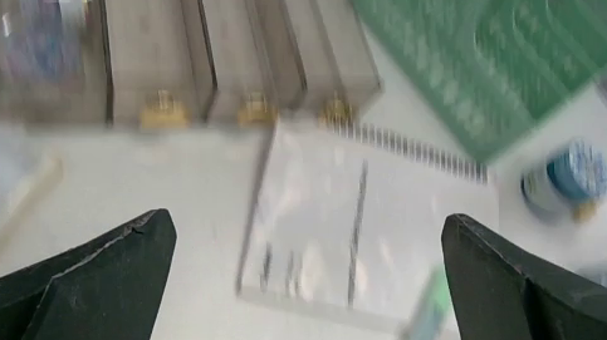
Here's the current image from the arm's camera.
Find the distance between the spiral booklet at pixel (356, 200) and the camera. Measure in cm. 45.9 cm
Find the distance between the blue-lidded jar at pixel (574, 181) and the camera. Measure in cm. 50.7 cm
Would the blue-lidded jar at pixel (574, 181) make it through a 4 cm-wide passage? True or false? false
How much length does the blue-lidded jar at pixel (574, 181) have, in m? 0.095 m
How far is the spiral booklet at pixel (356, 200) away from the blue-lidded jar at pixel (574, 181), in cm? 23.5 cm
